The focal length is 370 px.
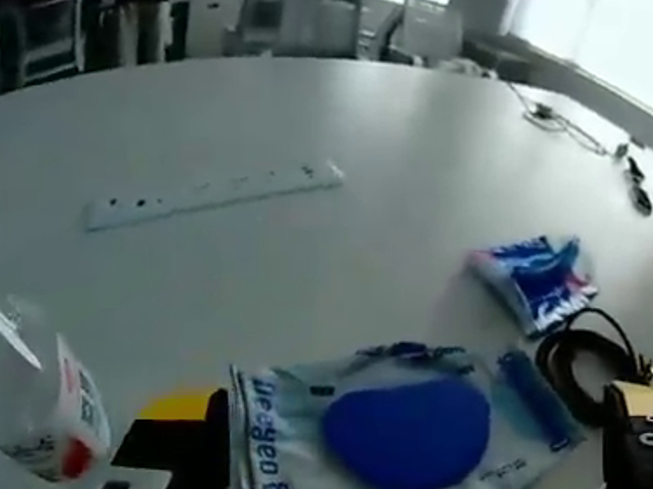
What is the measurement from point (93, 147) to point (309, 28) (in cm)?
166.3

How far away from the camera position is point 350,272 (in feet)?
1.041

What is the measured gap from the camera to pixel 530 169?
563 mm

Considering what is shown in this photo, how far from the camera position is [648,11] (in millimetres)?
1181

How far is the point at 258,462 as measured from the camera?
0.174m

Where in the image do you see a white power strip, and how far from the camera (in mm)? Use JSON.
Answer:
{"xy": [209, 192], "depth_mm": 377}

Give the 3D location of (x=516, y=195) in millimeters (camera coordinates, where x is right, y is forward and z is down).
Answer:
(271, 478, -71)

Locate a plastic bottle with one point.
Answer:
[14, 373]

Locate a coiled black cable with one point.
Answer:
[584,350]

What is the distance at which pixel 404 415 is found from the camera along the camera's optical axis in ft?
0.682

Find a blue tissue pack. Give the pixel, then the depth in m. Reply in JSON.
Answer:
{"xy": [531, 277], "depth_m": 0.294}

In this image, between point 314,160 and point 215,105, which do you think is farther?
point 215,105

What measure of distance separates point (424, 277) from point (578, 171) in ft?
1.802

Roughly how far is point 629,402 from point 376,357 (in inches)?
7.16

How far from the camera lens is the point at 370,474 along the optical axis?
17.6 cm

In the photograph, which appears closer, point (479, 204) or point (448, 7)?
point (479, 204)

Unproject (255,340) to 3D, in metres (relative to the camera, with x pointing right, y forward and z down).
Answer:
(-0.052, 0.253, 0.067)

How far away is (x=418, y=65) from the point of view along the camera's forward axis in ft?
5.274

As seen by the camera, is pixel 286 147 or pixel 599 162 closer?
pixel 286 147

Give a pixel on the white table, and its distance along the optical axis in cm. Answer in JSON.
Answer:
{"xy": [336, 120], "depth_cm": 57.3}

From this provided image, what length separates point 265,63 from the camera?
2.620 feet

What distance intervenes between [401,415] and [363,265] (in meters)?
0.147
